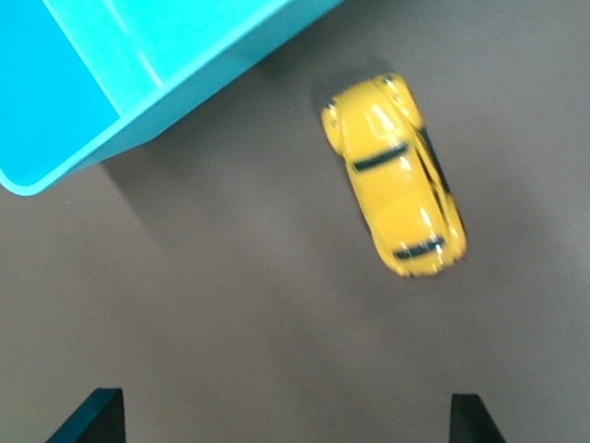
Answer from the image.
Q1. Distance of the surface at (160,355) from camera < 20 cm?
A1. No.

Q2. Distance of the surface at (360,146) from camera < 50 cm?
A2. Yes.

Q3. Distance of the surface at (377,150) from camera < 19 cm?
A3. No.

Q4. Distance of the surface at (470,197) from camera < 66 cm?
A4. Yes.

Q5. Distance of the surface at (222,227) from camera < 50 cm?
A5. Yes.

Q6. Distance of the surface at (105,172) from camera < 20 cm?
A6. No.

